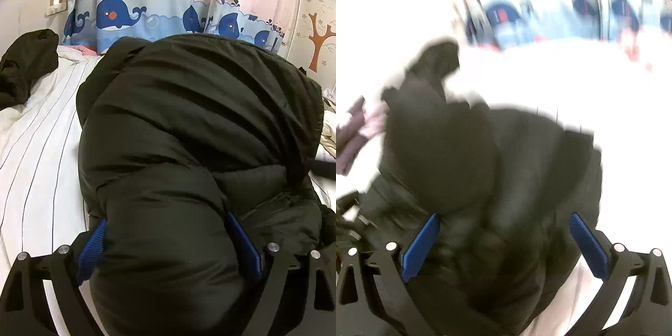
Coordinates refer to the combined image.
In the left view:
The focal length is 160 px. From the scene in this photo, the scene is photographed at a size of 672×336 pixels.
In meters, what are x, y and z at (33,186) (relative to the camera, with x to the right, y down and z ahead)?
(-0.237, 0.031, 0.214)

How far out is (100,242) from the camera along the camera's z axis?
0.084m

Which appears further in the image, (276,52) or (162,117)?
(276,52)

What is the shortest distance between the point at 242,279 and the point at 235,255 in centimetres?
1.7

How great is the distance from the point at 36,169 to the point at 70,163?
79 millimetres

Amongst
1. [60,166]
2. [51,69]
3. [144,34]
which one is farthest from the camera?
[144,34]

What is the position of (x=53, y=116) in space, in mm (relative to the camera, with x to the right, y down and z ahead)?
(-333, -154, 378)

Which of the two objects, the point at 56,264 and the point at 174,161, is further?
the point at 174,161

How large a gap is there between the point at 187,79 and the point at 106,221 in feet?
0.391

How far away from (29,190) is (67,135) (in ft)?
0.517

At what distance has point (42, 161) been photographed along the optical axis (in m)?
0.257

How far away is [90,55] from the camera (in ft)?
2.330

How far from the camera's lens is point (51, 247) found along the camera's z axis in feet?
0.509

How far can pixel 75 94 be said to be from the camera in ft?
1.595

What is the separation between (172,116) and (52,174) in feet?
0.821

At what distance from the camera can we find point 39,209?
0.190 meters

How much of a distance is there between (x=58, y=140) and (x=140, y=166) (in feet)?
1.002

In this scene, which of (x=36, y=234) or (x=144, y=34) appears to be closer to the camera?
(x=36, y=234)

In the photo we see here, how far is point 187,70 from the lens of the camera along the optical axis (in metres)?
0.117

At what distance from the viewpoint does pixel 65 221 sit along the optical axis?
0.188 meters

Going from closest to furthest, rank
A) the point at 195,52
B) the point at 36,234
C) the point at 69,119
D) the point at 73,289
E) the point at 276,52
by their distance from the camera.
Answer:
the point at 73,289 < the point at 195,52 < the point at 36,234 < the point at 69,119 < the point at 276,52

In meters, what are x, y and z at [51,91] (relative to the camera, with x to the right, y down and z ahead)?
(-0.482, -0.322, 0.494)

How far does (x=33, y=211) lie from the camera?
18.3 centimetres
